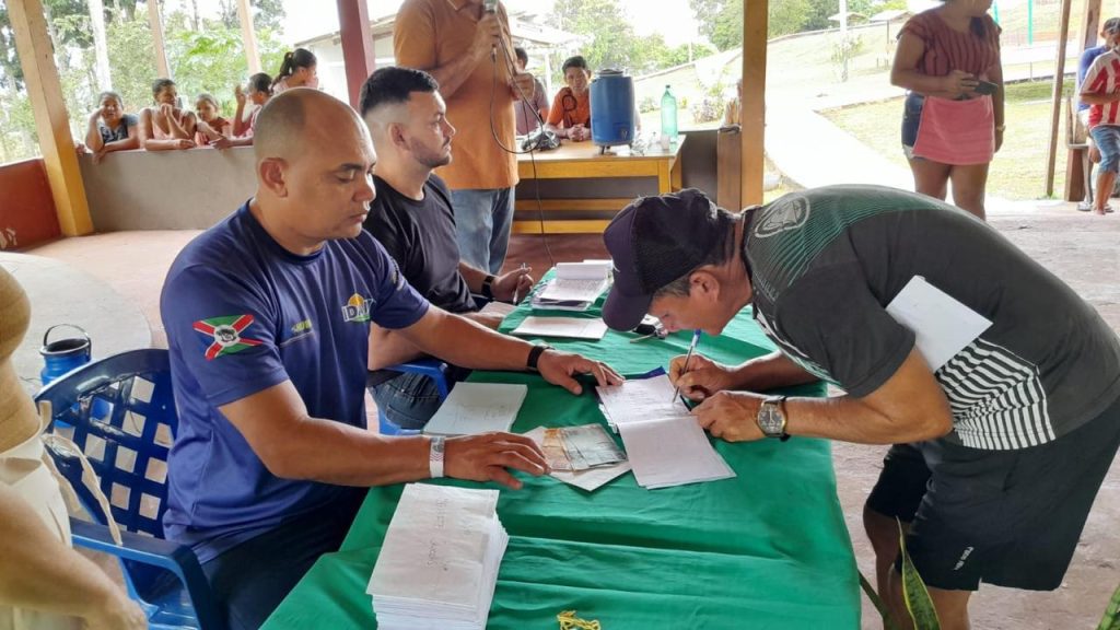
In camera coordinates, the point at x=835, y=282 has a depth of 4.9 ft.
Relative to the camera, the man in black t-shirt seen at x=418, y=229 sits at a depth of 8.0 ft.
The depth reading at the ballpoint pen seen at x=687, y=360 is 6.2 ft.
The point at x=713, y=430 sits 5.7 ft from the camera.
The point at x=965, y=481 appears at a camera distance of 5.5 ft.
